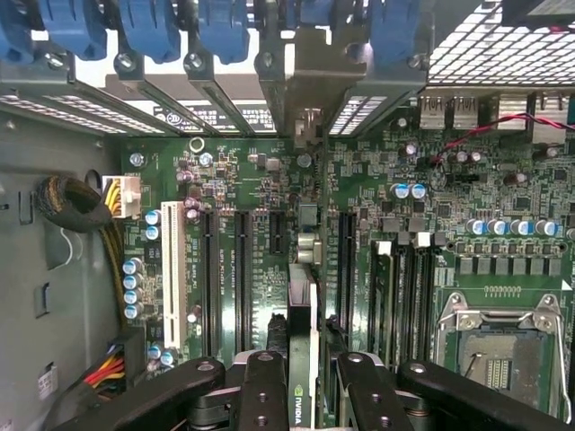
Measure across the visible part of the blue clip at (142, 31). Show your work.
Real size ≈ 1.3 cm
Opposite edges: (124, 35), (176, 25)
Apparent size = √((176 - 124)² + (35 - 25)²) = 53 px
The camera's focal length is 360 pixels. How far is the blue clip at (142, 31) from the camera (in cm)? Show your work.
Distance from the camera = focal length · real size / apparent size = 360 · 1.3 / 53 = 8.8 cm
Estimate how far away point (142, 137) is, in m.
0.210
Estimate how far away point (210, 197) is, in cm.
21.2
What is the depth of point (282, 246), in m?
0.208
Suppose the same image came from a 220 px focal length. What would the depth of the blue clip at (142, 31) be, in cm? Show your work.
Distance from the camera = focal length · real size / apparent size = 220 · 1.3 / 53 = 5.4 cm
